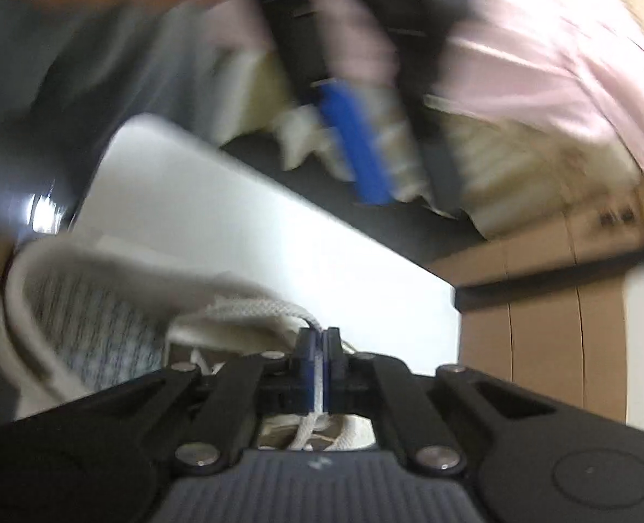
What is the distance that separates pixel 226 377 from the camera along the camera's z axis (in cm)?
8.7

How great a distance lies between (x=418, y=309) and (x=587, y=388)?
0.401m

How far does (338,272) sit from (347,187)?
394 millimetres

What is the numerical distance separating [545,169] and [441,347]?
513mm

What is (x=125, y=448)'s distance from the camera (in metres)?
0.056

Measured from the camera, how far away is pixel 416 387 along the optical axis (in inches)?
3.26

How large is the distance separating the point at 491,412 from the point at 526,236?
0.727m

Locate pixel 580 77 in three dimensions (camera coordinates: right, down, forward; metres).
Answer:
(0.408, -0.283, 0.499)

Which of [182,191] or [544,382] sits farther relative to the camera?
[544,382]

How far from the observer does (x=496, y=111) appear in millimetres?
522

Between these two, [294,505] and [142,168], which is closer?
[294,505]

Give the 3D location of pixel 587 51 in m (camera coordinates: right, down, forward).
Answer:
(0.432, -0.332, 0.489)

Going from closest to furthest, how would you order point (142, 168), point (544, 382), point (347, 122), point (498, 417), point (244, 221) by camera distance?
1. point (498, 417)
2. point (347, 122)
3. point (142, 168)
4. point (244, 221)
5. point (544, 382)

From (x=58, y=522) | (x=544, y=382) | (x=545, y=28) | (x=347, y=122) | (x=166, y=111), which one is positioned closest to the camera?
(x=58, y=522)

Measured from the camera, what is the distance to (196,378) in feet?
0.288

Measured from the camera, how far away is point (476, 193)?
2.571 feet

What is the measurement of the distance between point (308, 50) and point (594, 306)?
622mm

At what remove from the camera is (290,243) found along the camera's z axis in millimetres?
327

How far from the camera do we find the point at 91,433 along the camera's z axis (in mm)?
58

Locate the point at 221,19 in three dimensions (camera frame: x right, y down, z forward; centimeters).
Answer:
(-11.4, -27.2, 39.4)

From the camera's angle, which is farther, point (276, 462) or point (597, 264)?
point (597, 264)

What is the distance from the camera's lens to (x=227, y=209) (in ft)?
0.992

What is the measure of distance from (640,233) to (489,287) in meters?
0.342
